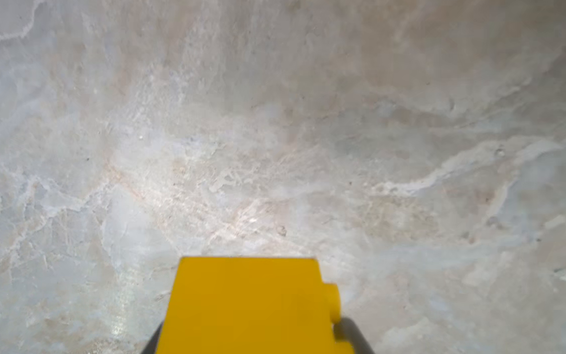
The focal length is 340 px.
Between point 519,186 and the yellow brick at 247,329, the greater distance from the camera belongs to point 519,186.
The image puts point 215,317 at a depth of 8.0 centimetres.
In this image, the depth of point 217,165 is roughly 19.0 centimetres.
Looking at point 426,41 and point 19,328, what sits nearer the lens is point 426,41.
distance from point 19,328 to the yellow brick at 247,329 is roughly 23.5 centimetres
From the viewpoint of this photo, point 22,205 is 20.1 centimetres away.
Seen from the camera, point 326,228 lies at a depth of 19.8 centimetres.
